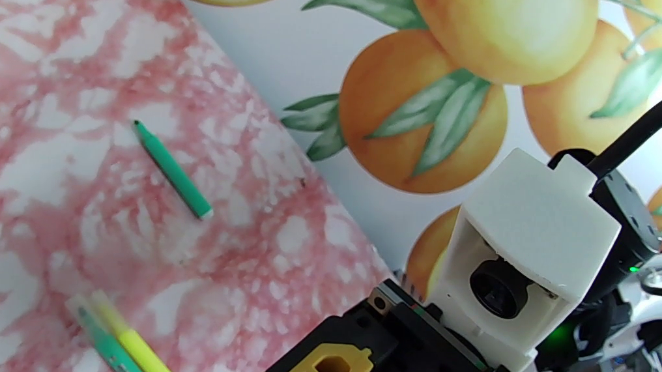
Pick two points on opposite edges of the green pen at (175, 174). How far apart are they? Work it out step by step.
Actual size ≈ 12.1 cm
Endpoints: (134, 120), (207, 216)
Apparent size = √((207 - 134)² + (216 - 120)²) = 121 px
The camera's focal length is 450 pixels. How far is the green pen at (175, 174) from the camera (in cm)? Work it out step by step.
Depth = focal length · actual size / apparent size = 450 · 12.1 / 121 = 45.0 cm
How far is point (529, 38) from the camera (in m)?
0.518
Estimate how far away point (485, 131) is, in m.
0.612
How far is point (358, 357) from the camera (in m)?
0.151
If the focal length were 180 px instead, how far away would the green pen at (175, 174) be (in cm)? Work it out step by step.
Depth = focal length · actual size / apparent size = 180 · 12.1 / 121 = 18.0 cm
